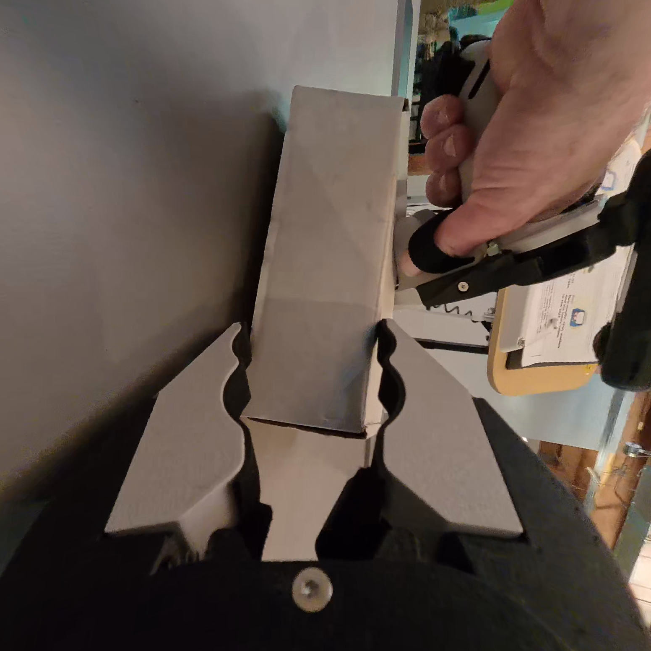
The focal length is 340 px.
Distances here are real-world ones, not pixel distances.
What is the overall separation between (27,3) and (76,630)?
0.367 feet

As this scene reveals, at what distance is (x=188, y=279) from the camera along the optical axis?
0.393 ft

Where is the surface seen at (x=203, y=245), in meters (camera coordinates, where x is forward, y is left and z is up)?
(0.126, 0.045, 0.028)

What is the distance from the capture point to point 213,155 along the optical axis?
129 millimetres

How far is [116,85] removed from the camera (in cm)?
9.1

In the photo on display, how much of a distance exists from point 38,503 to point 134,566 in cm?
4.5

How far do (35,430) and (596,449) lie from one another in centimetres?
563.0

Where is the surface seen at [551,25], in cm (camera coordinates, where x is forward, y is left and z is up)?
(13.6, -8.1, 10.6)

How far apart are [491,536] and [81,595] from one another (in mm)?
68

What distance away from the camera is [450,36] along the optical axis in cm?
370.3

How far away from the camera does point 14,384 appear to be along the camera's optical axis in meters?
0.070

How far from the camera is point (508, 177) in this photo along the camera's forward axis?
162 millimetres

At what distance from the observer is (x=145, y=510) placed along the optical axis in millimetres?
59

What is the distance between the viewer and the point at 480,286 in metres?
0.190

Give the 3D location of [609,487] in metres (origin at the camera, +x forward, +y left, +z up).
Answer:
(4.141, -3.532, -2.048)

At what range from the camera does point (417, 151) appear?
7.402 ft

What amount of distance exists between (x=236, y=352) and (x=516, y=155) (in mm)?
146

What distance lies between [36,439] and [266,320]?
8.2 cm
